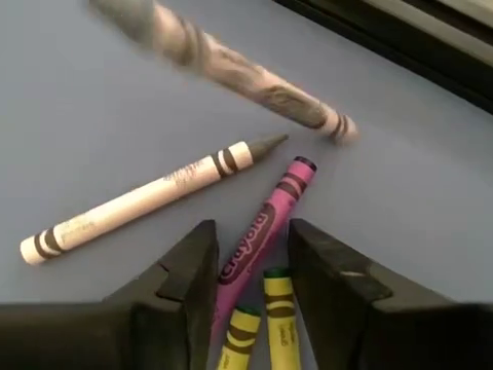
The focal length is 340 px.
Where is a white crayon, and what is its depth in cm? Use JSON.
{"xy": [62, 237], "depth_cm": 10.4}
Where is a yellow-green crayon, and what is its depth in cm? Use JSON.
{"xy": [278, 289], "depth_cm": 10.1}
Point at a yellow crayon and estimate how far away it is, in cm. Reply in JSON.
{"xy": [244, 320], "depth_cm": 9.8}
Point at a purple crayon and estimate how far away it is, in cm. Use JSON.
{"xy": [272, 217], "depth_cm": 10.5}
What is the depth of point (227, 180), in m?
0.111
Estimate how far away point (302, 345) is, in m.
0.101
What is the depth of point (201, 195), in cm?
11.0
